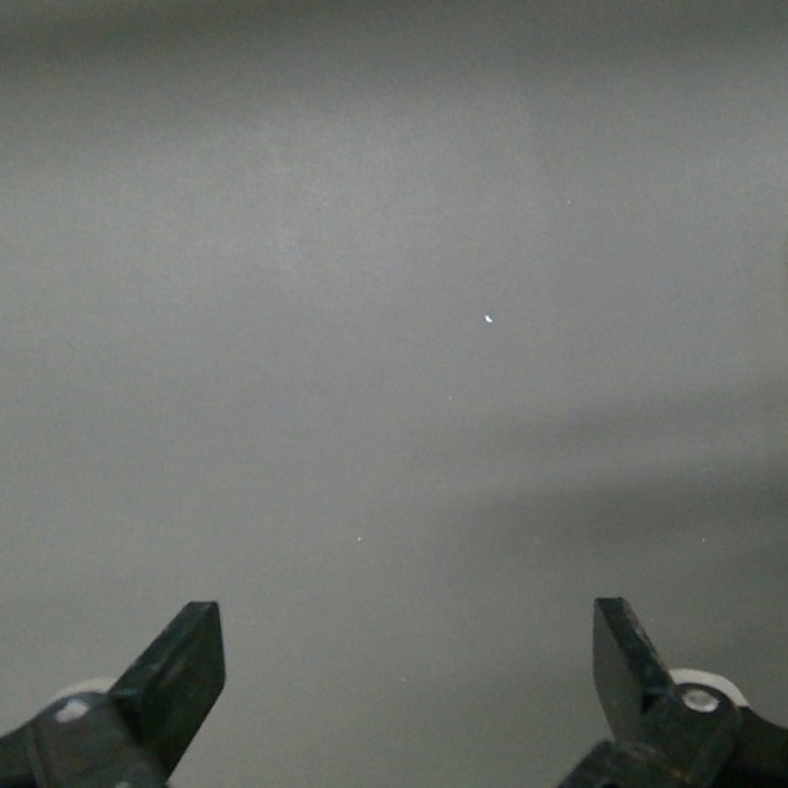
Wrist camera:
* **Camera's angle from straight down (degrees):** 11°
